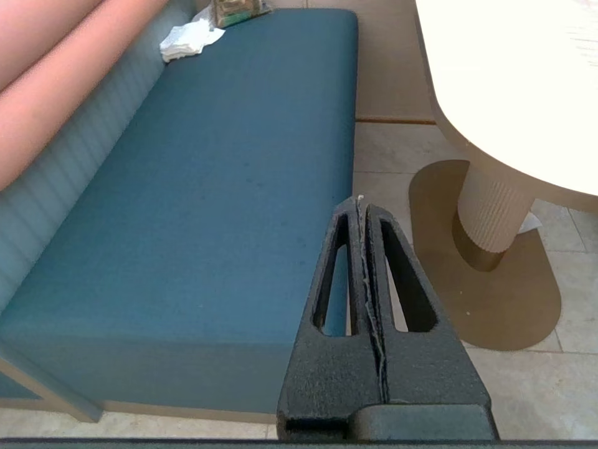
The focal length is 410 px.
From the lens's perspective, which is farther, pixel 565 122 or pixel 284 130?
pixel 284 130

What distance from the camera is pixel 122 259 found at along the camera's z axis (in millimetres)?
643

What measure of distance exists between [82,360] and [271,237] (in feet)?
1.12

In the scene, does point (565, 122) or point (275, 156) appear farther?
point (275, 156)

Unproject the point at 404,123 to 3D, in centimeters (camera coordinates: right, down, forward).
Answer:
(44.0, -41.7, 167.7)

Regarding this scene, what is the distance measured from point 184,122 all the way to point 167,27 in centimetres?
41.2

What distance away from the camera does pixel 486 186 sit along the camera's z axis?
0.97 metres

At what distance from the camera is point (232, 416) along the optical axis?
0.82 metres

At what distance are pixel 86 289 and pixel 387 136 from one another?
1.30m

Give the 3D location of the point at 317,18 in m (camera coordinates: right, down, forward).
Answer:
(0.058, -0.625, 1.244)

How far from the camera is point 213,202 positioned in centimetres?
72.0

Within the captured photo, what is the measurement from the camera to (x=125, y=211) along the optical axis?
2.351 feet

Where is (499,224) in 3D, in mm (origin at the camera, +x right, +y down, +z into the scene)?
(508, -1, 1005)

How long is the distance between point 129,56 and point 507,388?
3.929 ft

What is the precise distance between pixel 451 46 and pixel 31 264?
2.227 ft

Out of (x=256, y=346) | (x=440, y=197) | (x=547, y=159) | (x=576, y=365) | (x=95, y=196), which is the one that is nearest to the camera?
(x=547, y=159)

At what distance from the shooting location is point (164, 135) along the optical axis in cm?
86.7

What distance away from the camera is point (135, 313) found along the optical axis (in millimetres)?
575

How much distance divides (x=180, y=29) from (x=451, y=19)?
896 millimetres

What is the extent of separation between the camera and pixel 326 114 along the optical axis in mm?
893

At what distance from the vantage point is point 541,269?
1.17m

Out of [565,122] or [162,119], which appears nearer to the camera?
[565,122]

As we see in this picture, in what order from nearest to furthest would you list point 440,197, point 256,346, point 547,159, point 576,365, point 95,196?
point 547,159 < point 256,346 < point 95,196 < point 576,365 < point 440,197
